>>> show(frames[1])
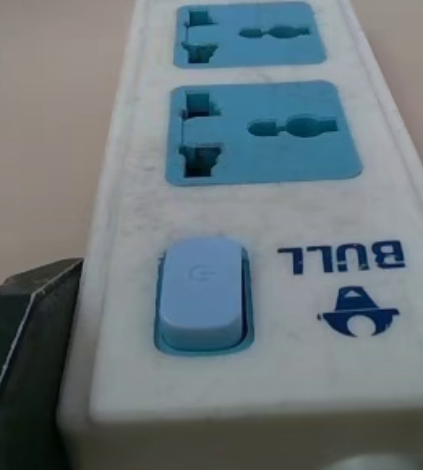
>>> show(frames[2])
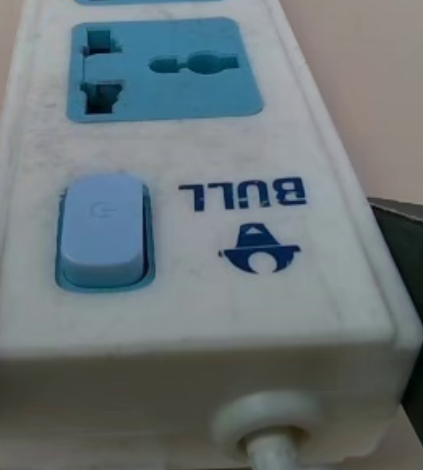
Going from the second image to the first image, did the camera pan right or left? left
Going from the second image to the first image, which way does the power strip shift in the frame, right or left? right
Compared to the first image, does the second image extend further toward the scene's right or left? right
